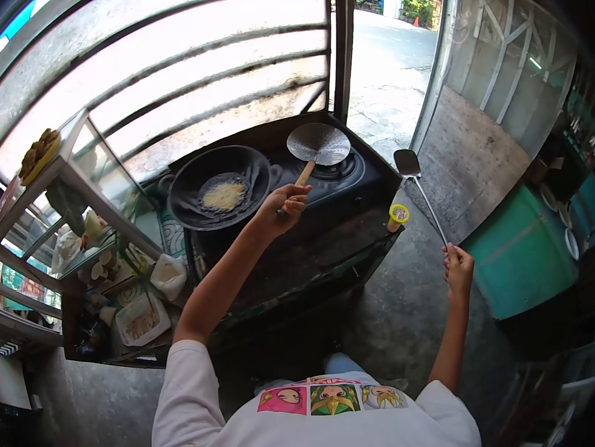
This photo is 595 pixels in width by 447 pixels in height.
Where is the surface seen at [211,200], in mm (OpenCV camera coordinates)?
(-299, -81, 754)

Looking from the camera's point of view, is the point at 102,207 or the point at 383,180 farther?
the point at 383,180

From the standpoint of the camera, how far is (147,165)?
0.729 m

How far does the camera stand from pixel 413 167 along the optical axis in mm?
538

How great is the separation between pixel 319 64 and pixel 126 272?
1.137 m

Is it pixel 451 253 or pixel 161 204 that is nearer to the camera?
pixel 451 253

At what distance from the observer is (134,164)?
0.683 m

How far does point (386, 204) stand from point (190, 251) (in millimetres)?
766

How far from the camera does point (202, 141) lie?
0.785m

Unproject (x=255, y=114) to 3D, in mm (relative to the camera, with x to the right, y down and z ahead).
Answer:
(-157, -421, 802)

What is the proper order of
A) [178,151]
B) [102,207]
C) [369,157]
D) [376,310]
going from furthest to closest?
[376,310], [369,157], [178,151], [102,207]

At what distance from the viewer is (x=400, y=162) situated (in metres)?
0.530

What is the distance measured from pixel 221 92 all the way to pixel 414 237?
160.0 centimetres

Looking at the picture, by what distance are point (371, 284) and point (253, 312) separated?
1000 millimetres

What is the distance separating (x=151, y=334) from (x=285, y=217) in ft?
1.997

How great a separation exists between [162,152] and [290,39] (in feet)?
2.072

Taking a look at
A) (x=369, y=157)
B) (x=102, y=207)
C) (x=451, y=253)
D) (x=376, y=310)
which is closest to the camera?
(x=451, y=253)

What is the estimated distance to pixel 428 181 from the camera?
4.986 feet

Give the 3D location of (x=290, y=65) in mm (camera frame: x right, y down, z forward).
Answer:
(-15, -585, 698)

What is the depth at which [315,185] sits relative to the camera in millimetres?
1335

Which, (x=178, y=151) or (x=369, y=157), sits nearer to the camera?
(x=178, y=151)

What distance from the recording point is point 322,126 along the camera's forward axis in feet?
2.079

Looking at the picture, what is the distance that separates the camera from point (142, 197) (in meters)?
0.740
